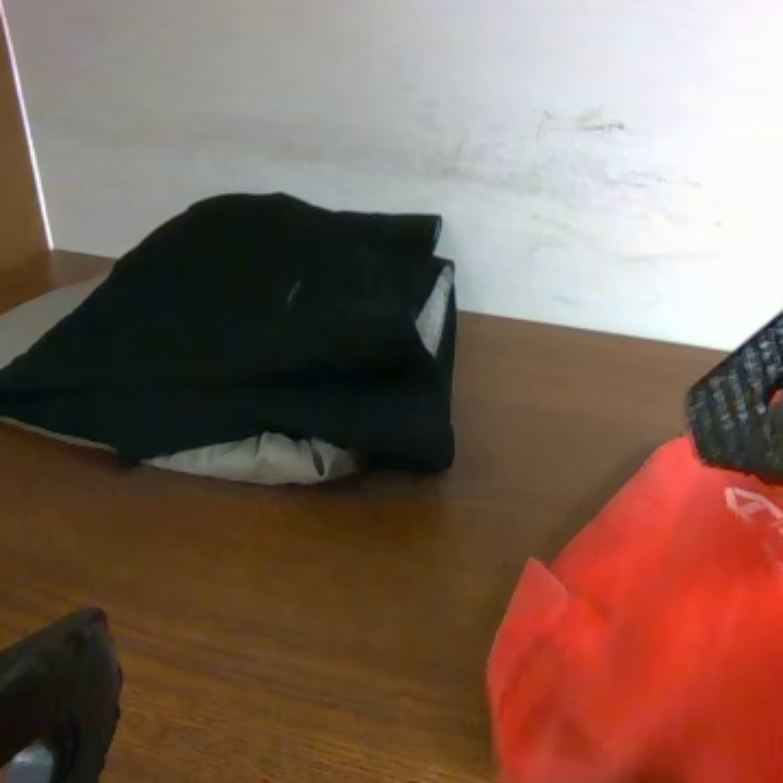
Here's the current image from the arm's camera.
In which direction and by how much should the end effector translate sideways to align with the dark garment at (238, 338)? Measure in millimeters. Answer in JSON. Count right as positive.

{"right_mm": -146}

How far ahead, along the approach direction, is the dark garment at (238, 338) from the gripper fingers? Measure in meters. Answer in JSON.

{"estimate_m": 0.349}

